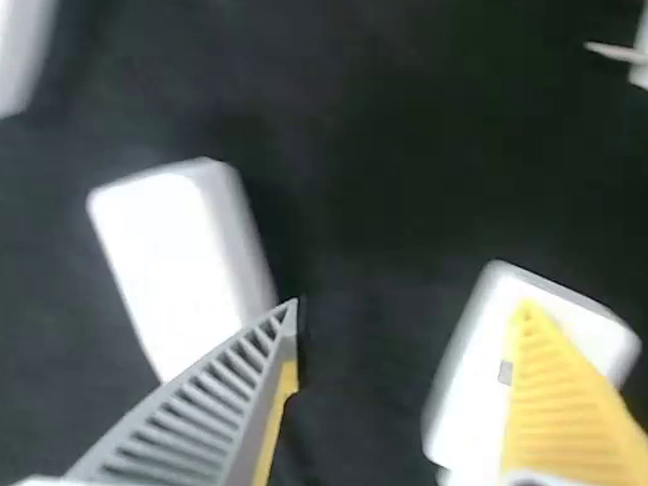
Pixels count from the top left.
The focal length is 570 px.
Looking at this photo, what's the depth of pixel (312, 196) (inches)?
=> roughly 5.5 inches
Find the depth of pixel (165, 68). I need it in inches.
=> roughly 5.2 inches
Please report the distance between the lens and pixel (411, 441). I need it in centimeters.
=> roughly 15.7 centimeters
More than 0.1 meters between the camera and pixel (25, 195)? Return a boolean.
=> true
